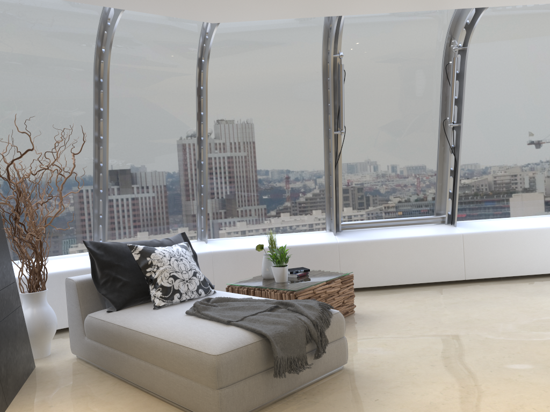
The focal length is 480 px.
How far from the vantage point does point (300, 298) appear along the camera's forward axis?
4150 millimetres

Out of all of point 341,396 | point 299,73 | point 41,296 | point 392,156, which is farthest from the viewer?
point 392,156

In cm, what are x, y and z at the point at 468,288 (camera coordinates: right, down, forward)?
(227, 98, 561)

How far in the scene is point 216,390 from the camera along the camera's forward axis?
8.52 ft

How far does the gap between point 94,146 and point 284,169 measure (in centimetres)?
226

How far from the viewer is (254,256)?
5.78 metres

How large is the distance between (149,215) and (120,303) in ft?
7.15

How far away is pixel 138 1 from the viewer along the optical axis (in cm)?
386

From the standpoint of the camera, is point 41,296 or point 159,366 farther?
point 41,296

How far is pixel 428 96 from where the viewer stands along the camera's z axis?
231 inches

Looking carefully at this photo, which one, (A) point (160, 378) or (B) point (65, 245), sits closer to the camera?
(A) point (160, 378)

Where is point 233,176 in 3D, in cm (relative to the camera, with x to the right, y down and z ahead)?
(-52, -38, 604)

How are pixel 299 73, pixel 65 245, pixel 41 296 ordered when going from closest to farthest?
pixel 41 296, pixel 65 245, pixel 299 73

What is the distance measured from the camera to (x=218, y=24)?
483 centimetres

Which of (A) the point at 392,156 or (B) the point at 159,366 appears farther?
(A) the point at 392,156

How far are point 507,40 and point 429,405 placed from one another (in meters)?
4.66

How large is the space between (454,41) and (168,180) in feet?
12.2

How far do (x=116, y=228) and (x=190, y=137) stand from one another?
139 centimetres

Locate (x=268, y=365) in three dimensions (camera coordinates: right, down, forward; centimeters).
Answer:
(-4, 95, 284)

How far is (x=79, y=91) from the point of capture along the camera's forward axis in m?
4.96

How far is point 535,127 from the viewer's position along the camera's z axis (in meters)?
6.05

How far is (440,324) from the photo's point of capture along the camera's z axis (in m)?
4.28

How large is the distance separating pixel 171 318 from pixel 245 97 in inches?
127
